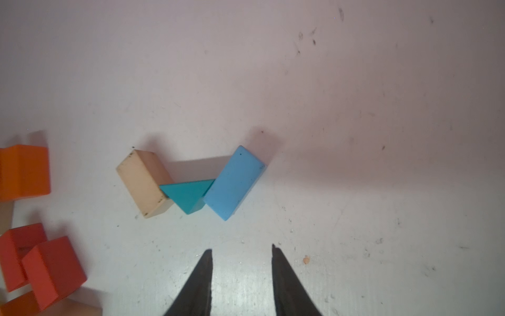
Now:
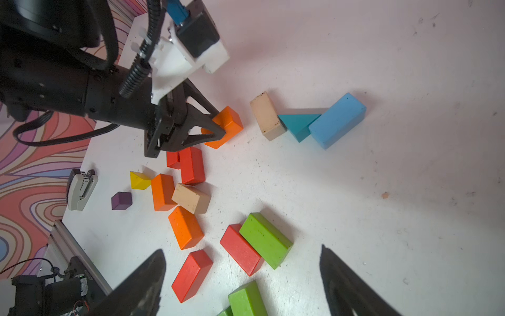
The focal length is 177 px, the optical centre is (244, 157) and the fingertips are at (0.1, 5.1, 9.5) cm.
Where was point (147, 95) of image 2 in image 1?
out of view
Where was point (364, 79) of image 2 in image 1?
[259, 113]
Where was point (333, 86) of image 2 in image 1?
[225, 125]
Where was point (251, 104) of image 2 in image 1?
[119, 173]
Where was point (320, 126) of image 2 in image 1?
[216, 198]
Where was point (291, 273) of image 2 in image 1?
out of view
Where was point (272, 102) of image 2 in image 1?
[147, 166]
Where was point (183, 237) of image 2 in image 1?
out of view
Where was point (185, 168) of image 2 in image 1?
[41, 285]
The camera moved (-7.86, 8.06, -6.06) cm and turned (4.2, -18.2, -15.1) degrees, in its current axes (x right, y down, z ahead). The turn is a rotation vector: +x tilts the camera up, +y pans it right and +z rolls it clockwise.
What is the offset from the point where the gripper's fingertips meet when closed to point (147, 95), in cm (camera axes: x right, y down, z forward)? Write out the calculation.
Same point in image 1: out of view, so can't triangulate
Depth: about 20.0 cm
Right of the camera: about -11.0 cm
Down from the camera: about -6.6 cm
From the fingertips = (right, down, depth) - fingertips = (-11.0, -6.6, 20.0) - (0.1, 5.1, 9.5) = (-11.1, -11.7, 10.5) cm
Between the fingers? no
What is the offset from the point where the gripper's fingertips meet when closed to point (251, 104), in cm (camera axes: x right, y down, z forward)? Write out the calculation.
Same point in image 1: (119, 173)
Lens distortion: small
With the camera's turn undone = (119, 173) rotated by (-4.2, 18.2, 15.1) degrees = (188, 161)
Disparity in x = 188 - 251 = -63 px
Pixels from centre = 188 - 244 = -56 px
Depth = (focal length * move right - pixels from centre * move ahead) / disparity = (177 * (-7.86) - (-56) * (-6.06)) / (-63) = (-1391.22 - 339.36) / (-63) = -1730.58 / (-63) = 27.5 cm
Right of the camera: about 1.0 cm
Down from the camera: about -7.6 cm
From the fingertips = (right, down, depth) - fingertips = (1.0, -7.6, 27.5) - (0.1, 5.1, 9.5) = (0.9, -12.7, 18.0) cm
Between the fingers? no
